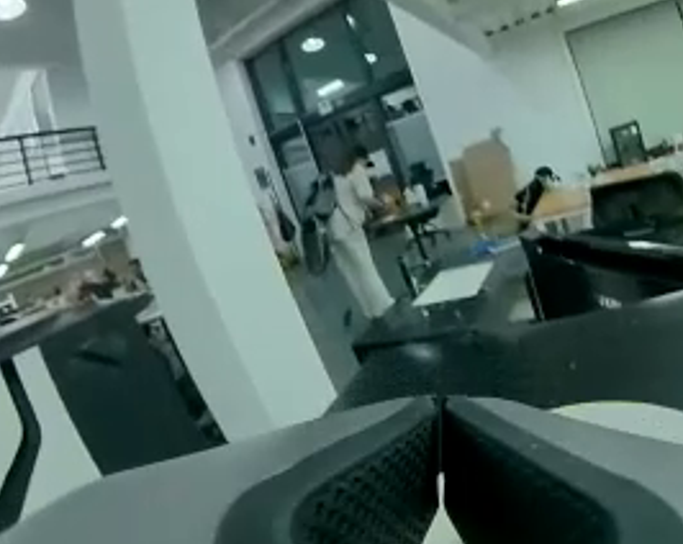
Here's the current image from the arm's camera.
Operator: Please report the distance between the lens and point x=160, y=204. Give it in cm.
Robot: About 123.5 cm.
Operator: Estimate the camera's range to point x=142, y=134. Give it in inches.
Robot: The depth is 47.0 in.
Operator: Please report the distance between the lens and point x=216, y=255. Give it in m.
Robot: About 1.306 m from the camera.
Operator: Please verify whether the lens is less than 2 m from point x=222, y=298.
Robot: yes
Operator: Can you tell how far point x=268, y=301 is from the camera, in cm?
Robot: Around 141.1 cm.
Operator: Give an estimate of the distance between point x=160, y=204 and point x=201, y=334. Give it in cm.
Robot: Close to 44.6 cm.
